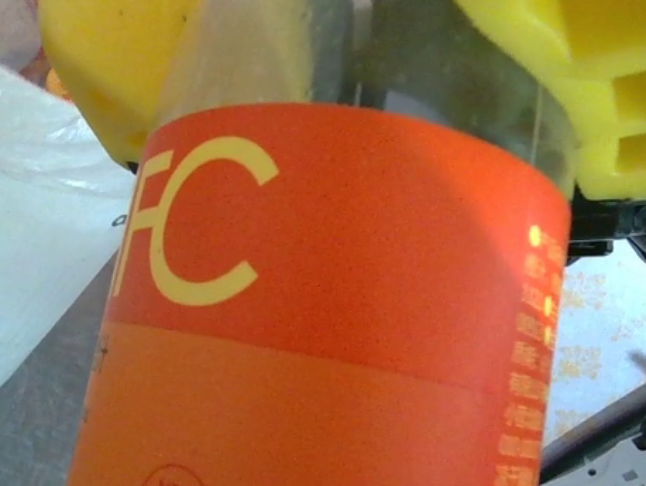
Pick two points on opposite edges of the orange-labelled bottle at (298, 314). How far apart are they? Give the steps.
Actual size: about 5.4 cm
Edges: (110, 291), (552, 347)
Apparent size = sqrt((552 - 110)^2 + (347 - 291)^2) = 446 px
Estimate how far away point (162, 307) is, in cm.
6.1
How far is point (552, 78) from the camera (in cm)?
5.7
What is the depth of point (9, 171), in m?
0.252
